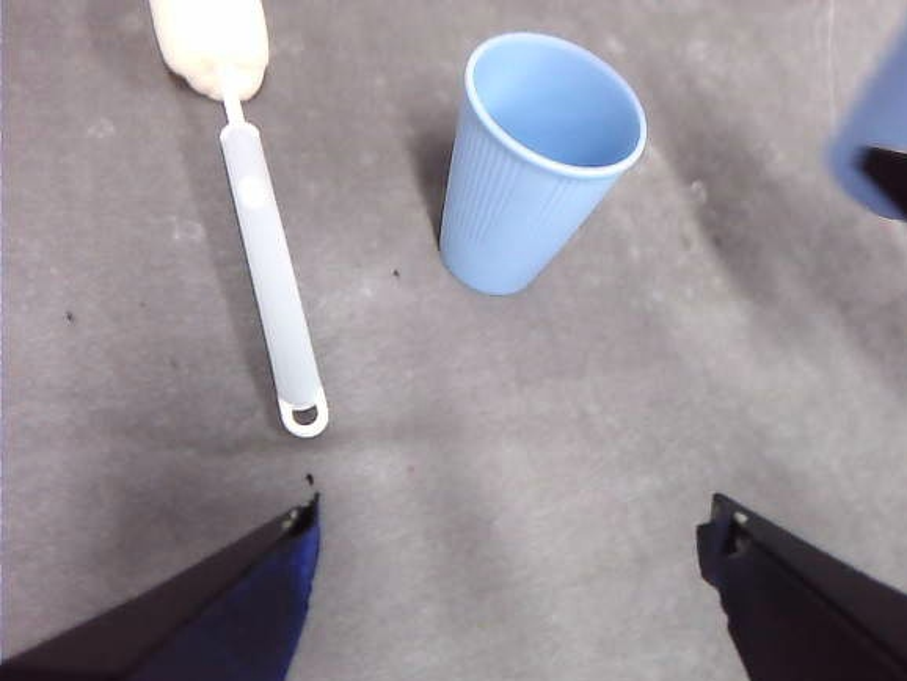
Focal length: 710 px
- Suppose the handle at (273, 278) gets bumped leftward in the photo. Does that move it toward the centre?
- No
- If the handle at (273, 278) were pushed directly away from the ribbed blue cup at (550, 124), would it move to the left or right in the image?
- Left
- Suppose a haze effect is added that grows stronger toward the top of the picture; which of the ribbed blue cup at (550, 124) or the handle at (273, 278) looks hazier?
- The ribbed blue cup
